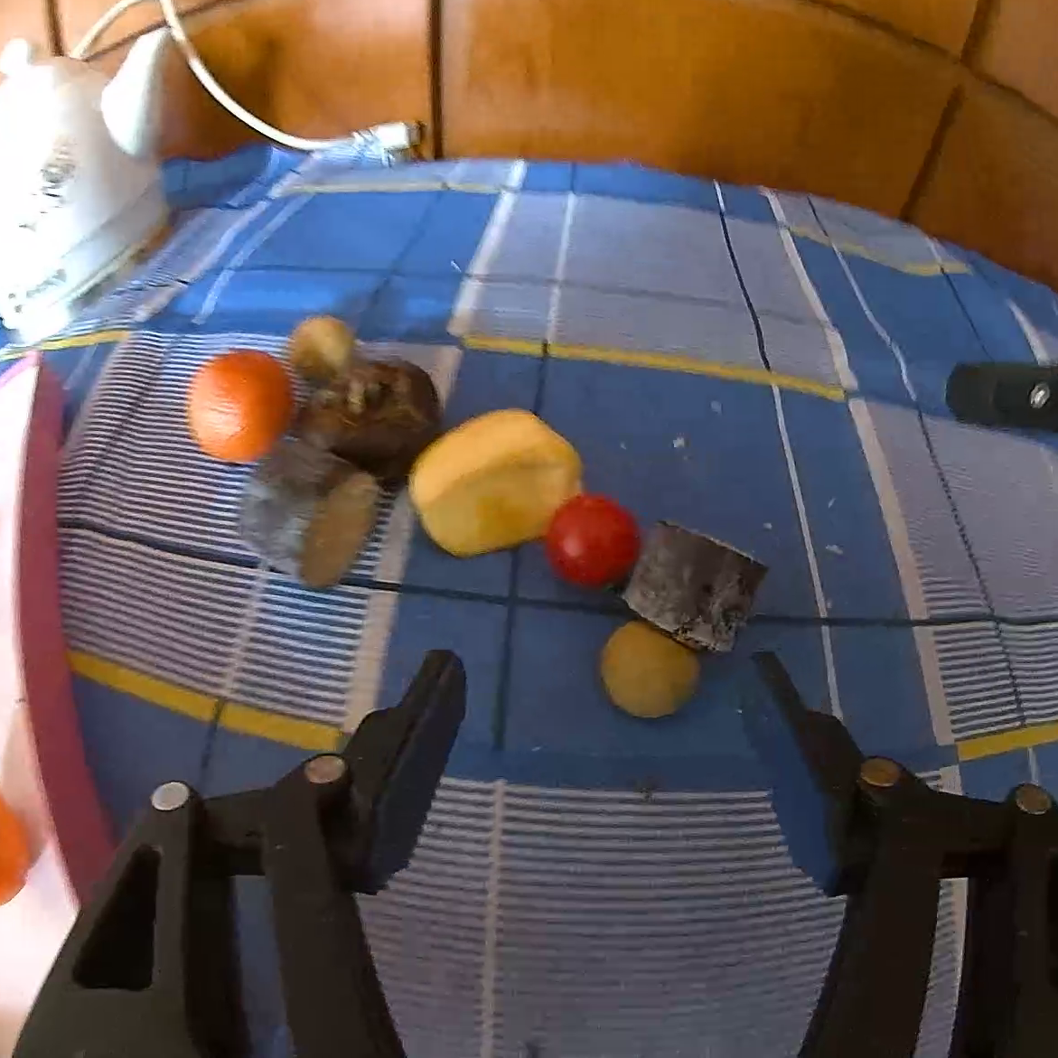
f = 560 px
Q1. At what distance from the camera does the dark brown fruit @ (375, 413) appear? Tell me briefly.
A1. Somewhere near 15.5 centimeters.

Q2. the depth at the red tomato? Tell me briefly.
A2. I'd say 14.7 centimeters.

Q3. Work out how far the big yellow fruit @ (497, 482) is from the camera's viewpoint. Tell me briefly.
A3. Its depth is about 15.1 centimeters.

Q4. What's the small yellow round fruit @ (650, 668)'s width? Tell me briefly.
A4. Best guess: 2.5 centimeters.

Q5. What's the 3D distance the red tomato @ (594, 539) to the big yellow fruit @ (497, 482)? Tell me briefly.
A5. Best guess: 3.1 centimeters.

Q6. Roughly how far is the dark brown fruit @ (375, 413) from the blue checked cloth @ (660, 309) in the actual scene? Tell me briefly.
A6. Around 14.1 centimeters.

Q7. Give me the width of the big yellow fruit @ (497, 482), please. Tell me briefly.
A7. About 4.8 centimeters, judging by the image.

